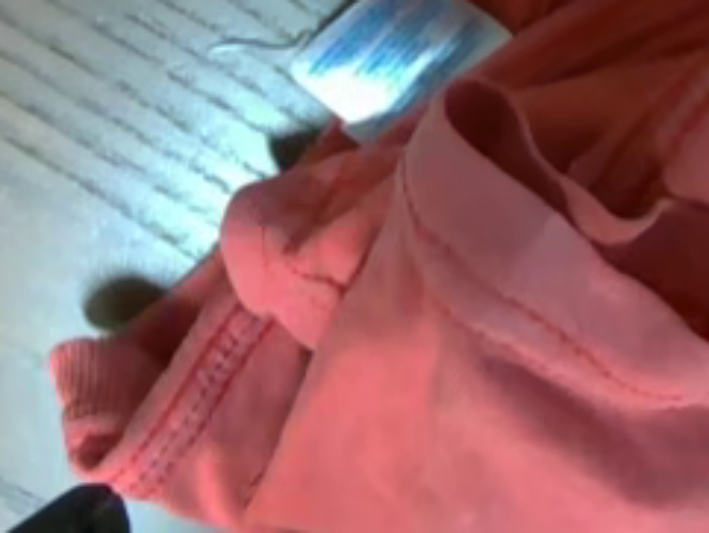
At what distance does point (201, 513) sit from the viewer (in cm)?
18.0

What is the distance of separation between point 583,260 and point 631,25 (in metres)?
0.049

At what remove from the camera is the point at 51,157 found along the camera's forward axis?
18.9 cm

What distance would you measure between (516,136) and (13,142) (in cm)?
11.0

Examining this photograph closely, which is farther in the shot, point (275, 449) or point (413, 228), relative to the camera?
point (275, 449)

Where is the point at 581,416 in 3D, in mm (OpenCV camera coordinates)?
(32, 21, 133)

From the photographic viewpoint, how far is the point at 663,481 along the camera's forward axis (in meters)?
0.138

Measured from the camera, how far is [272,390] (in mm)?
178

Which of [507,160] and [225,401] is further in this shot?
[225,401]

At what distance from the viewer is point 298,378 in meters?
0.180

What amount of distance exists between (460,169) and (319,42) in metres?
0.060

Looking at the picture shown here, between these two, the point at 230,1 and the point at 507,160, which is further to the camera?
the point at 230,1

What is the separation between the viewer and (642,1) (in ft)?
0.483

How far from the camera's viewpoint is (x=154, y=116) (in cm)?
18.3

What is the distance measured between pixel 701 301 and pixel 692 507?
0.032 meters

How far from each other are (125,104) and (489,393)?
0.093m

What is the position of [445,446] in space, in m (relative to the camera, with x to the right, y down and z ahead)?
(0.014, 0.027, 0.145)

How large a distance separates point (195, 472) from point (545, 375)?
7.2 cm

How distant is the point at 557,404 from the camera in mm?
132

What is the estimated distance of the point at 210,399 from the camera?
0.172 metres

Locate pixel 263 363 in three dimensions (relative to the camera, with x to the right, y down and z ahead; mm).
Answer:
(-16, 17, 177)
